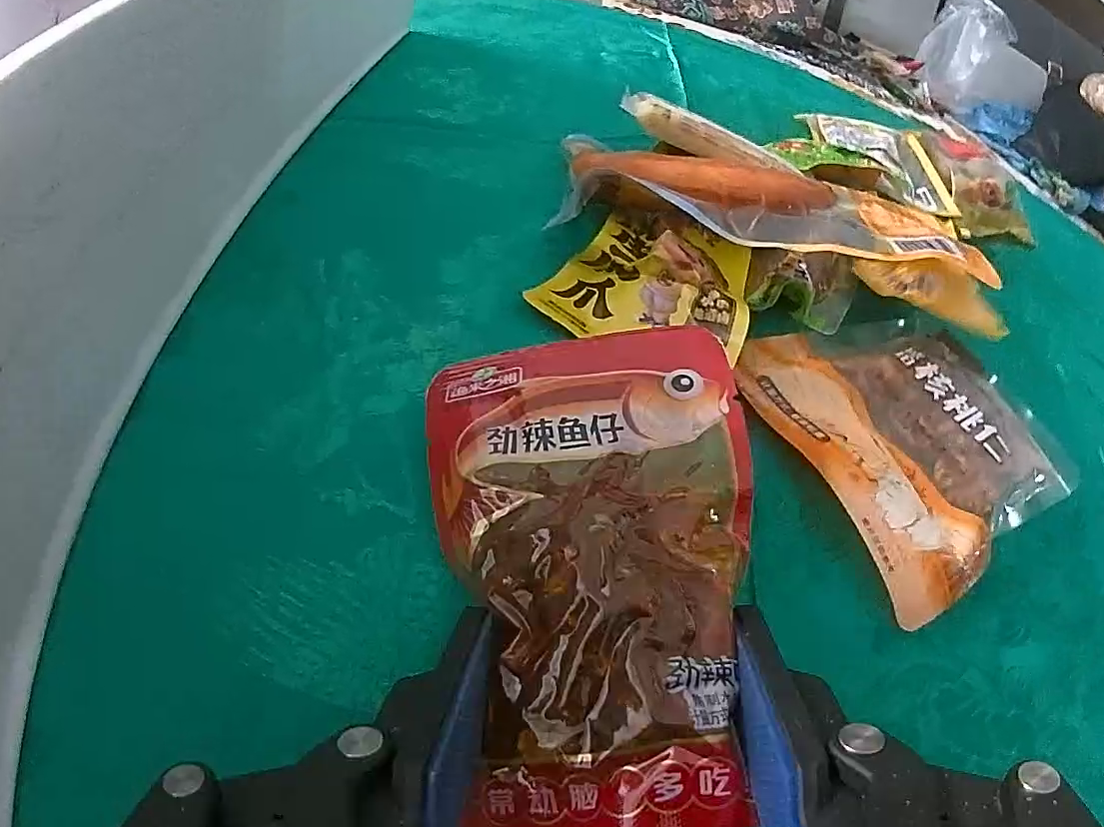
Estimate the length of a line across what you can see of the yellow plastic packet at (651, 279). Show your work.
Real size ≈ 6.1 cm
Edges: (566, 265), (744, 296)
Size in the image = √((744 − 566)² + (296 − 265)²) = 181 px
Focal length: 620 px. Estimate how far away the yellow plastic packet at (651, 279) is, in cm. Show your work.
Distance = focal length × real size ÷ size in the image = 620 × 6.1 ÷ 181 = 20.9 cm
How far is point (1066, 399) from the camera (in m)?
0.270
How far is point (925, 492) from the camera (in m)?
0.167
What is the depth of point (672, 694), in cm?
9.8
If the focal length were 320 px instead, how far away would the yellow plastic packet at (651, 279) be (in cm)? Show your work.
Distance = focal length × real size ÷ size in the image = 320 × 6.1 ÷ 181 = 10.8 cm
